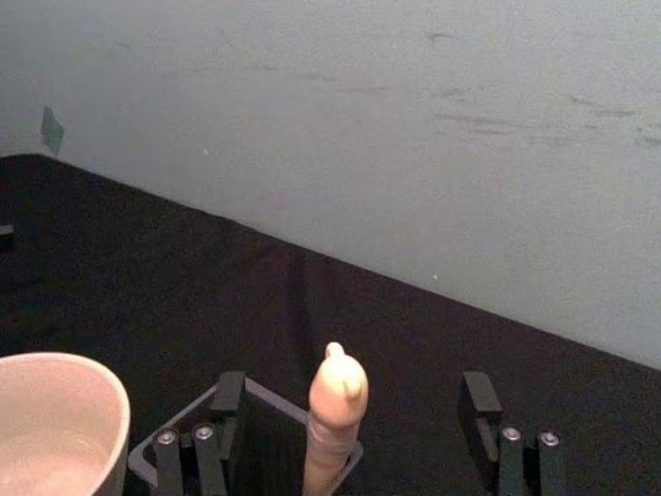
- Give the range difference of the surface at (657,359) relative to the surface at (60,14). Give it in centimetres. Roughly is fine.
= -25
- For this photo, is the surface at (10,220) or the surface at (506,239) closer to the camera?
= surface at (506,239)
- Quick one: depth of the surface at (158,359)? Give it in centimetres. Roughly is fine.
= 40
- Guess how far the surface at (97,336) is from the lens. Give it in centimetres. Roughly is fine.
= 43
